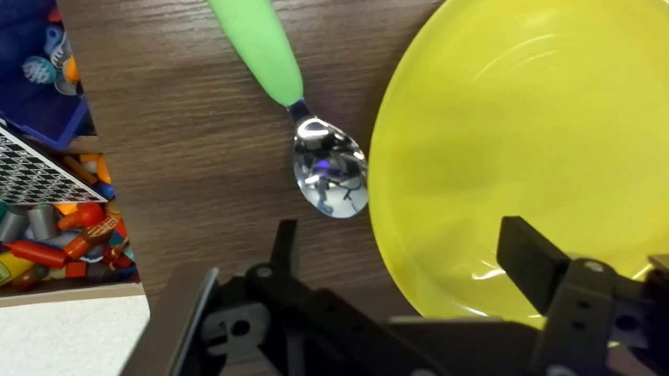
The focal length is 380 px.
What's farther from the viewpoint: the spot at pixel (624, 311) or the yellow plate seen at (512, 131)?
The farther one is the yellow plate seen at (512, 131).
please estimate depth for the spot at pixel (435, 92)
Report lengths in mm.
The camera is 159 mm from the spot at pixel (435, 92).
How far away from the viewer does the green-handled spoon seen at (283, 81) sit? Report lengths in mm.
The depth is 144 mm.
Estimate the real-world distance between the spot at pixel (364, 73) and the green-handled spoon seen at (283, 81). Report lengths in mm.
Straight line: 37 mm.
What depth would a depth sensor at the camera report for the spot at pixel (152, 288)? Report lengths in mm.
That's 177 mm.
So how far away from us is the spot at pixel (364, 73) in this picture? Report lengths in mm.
Close to 160 mm.
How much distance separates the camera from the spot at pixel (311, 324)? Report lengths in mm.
Close to 89 mm.
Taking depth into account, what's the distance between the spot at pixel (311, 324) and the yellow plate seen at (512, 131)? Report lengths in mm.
My estimate is 128 mm.
